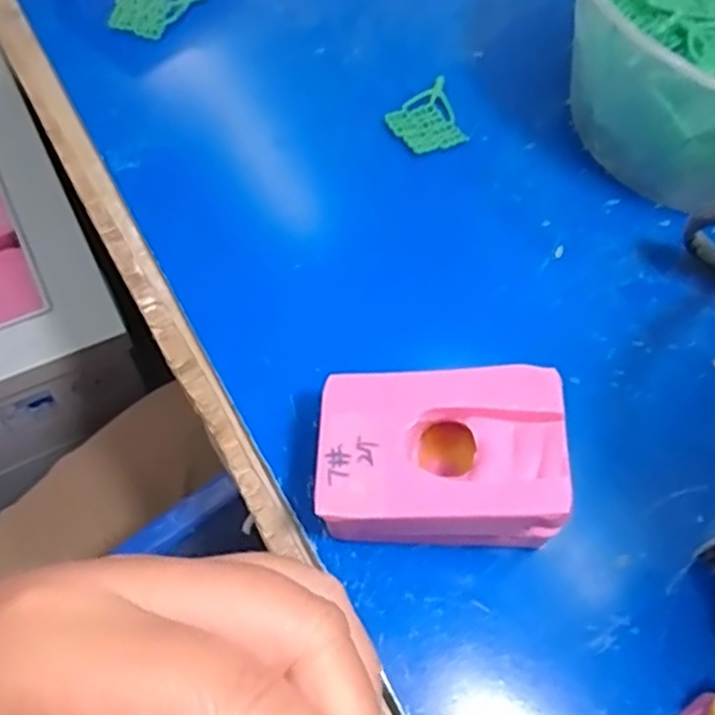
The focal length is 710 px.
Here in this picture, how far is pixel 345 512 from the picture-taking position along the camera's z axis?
199 millimetres

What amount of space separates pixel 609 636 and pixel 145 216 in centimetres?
22.2

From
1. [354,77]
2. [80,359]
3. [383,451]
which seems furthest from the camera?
[80,359]

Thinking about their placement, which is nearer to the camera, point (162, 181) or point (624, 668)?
point (624, 668)

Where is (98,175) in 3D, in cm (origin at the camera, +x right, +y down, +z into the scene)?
(-10.5, -7.4, 29.0)

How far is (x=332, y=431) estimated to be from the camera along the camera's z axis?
0.690ft

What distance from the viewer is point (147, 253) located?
0.273 metres

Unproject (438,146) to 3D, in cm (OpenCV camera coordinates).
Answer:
(3.5, -9.0, 30.5)

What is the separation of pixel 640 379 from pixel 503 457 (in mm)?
87

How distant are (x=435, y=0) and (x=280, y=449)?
250 millimetres

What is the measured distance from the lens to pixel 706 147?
261 millimetres

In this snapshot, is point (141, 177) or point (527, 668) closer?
point (527, 668)

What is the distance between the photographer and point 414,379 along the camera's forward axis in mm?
213

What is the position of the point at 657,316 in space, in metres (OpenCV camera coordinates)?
(0.115, -0.016, 0.271)

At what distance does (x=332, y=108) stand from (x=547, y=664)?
0.235 m

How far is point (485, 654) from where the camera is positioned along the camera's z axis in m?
0.209

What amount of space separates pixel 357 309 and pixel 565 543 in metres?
0.110

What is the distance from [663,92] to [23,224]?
0.405 metres

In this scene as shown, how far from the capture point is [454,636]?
0.211m

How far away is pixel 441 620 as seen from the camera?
213 mm

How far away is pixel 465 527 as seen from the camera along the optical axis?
199 millimetres

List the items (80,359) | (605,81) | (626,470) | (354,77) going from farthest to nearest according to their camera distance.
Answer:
(80,359), (354,77), (605,81), (626,470)

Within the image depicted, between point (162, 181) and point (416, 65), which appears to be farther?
point (416, 65)
